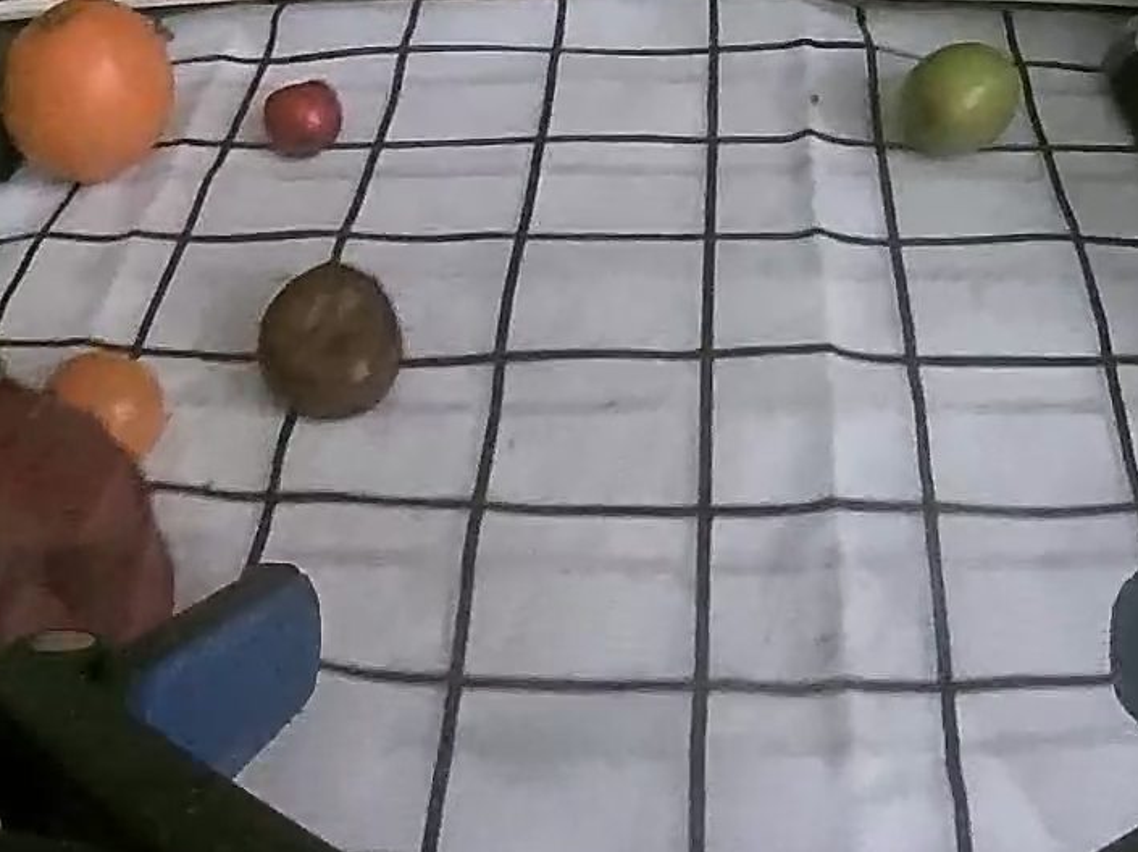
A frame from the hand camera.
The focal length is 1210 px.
In a mirrored, selfie-style preview of this shot, which way from the green fruit at (962, 97) is the small red fruit at (299, 118): left or right?

right

For a viewer looking at a mirror reflection of this photo, which item sits on the left-hand side, the brown fruit at (326, 329) or the green fruit at (962, 97)?

the green fruit

With pixel x increasing to the right, is the small red fruit at (299, 118)'s x-coordinate minus the image centre's x positive or negative?

negative

From the middle of the image, which direction, left or right, should a sideways sweep go so that it reaches the border having never met the brown fruit at (326, 329)?

right

A scanner reads this picture one horizontal line at a time, beginning with the top line. Which of the brown fruit at (326, 329) or the small red fruit at (299, 118) does it reach first?

the small red fruit

